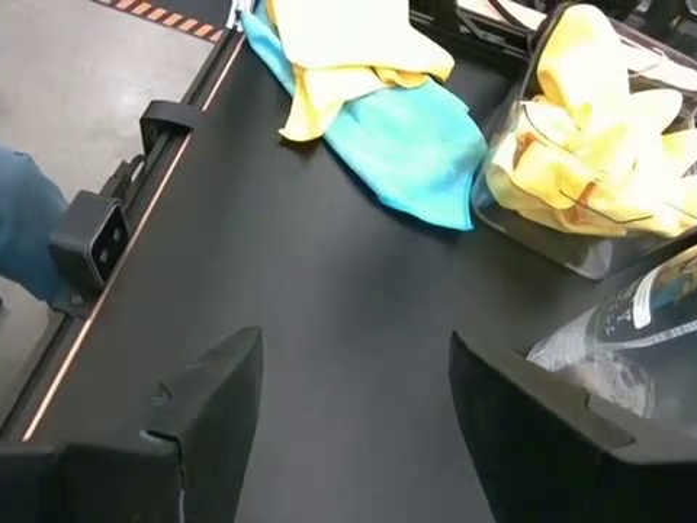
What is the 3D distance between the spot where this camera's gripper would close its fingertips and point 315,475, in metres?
0.205

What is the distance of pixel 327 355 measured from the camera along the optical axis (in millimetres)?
326

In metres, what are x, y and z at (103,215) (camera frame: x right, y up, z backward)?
(-0.149, 0.028, -0.277)

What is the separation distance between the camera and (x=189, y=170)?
37.2 centimetres

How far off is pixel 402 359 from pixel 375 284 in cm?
6.2

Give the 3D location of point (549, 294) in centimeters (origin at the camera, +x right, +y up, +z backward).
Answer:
(17.3, -2.8, -41.9)

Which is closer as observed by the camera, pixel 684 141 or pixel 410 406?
pixel 410 406

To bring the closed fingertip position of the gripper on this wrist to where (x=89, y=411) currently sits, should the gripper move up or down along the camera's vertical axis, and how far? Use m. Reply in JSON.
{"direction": "down", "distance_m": 0.068}

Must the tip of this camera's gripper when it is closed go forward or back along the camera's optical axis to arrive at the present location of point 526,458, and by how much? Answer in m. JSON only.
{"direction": "back", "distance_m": 0.032}

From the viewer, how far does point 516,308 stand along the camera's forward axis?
399 millimetres

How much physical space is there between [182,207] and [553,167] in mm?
291

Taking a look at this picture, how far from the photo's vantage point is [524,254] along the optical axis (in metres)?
0.435

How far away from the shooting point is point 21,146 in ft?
4.079

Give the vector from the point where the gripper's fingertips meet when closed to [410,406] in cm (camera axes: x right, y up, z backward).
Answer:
(3.9, -7.9, -21.5)

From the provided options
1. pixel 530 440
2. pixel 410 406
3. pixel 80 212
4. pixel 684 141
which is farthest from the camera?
pixel 684 141

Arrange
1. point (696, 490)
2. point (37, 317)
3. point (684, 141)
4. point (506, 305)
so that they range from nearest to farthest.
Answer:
point (696, 490) → point (506, 305) → point (684, 141) → point (37, 317)

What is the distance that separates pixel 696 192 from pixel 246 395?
0.409 metres

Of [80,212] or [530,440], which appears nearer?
[530,440]

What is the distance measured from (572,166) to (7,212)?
2.103 ft

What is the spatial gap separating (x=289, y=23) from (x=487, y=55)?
26.0 centimetres

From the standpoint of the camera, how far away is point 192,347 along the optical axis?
0.982 feet

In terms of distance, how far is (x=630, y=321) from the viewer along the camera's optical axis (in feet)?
0.892

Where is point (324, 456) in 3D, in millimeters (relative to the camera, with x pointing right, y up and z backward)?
(-15, -120, -289)

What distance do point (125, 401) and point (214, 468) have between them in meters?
0.239

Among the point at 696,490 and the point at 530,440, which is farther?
the point at 530,440

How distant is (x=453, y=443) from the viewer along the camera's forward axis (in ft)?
1.048

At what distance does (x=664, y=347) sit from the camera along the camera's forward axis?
258 millimetres
